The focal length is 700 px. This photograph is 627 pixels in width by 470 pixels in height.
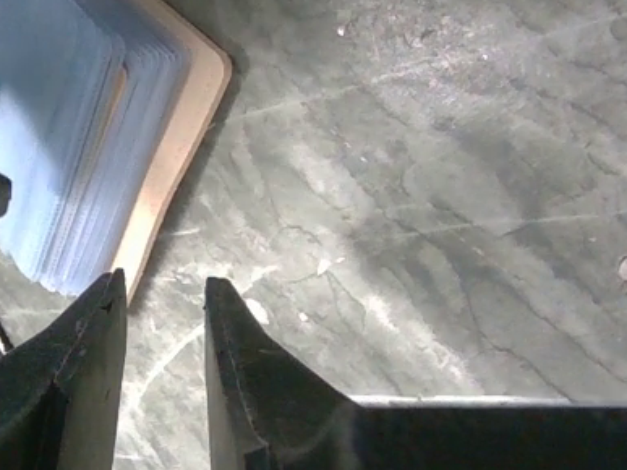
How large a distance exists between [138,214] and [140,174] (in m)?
0.016

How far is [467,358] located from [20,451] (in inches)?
4.98

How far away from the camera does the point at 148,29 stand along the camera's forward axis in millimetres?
177

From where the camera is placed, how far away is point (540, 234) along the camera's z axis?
15.1 centimetres

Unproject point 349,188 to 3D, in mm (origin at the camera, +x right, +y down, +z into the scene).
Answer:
(8, -11, 170)

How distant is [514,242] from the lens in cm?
15.4

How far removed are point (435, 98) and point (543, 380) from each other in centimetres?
6.4

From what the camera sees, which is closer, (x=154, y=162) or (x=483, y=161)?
(x=483, y=161)

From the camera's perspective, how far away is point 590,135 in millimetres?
139

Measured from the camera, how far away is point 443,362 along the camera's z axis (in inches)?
6.82

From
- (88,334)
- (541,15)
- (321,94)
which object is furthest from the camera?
(321,94)

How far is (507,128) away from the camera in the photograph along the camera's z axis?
5.78 inches

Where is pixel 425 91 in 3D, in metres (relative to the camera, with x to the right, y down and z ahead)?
(0.023, -0.030, 0.153)

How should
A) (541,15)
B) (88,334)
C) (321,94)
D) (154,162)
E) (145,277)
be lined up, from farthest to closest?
(145,277) → (154,162) → (321,94) → (541,15) → (88,334)

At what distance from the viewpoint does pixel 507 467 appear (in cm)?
3.4

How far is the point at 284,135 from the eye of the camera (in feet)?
0.575

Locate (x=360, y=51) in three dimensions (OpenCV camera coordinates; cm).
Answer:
(1.0, -4.1, 15.7)

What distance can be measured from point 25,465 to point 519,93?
0.382ft

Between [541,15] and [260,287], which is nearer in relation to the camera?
[541,15]

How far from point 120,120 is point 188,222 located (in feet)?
0.121

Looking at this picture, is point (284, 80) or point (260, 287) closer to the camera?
point (284, 80)

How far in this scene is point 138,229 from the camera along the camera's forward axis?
20.9 cm

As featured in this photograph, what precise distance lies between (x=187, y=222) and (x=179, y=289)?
2.4cm
